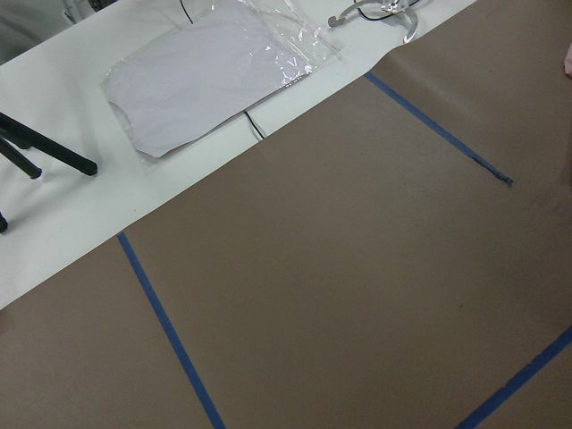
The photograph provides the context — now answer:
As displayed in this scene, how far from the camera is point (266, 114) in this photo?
2.396 feet

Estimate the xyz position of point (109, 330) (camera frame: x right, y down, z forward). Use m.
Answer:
(-0.200, 0.128, 0.471)

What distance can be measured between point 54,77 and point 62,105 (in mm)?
100

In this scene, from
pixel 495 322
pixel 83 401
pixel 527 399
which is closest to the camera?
pixel 527 399

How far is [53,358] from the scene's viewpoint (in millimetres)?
465

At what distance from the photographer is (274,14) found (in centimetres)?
85.7

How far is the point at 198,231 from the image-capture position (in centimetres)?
51.6

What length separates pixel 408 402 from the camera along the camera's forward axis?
0.386m

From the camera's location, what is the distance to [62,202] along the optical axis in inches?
27.89

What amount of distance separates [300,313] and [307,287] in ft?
0.097

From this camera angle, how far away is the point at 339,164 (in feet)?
1.731

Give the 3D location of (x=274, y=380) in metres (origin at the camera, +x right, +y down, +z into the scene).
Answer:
(-0.012, 0.163, 0.415)

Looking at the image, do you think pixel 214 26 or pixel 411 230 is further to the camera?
pixel 214 26

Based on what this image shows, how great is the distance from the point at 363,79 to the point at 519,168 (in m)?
0.240

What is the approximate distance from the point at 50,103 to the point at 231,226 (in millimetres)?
582

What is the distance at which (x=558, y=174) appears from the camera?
472mm

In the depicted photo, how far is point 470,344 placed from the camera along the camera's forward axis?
0.402m

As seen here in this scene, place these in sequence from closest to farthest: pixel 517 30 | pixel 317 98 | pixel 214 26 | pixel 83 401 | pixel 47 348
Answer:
1. pixel 83 401
2. pixel 47 348
3. pixel 517 30
4. pixel 317 98
5. pixel 214 26

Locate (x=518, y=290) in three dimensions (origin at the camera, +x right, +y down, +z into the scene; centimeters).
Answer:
(23.4, 7.4, 41.8)

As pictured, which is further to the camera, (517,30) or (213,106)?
(213,106)

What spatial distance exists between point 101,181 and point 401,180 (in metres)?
0.506

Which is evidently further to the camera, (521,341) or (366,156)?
(366,156)

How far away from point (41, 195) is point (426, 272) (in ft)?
2.130
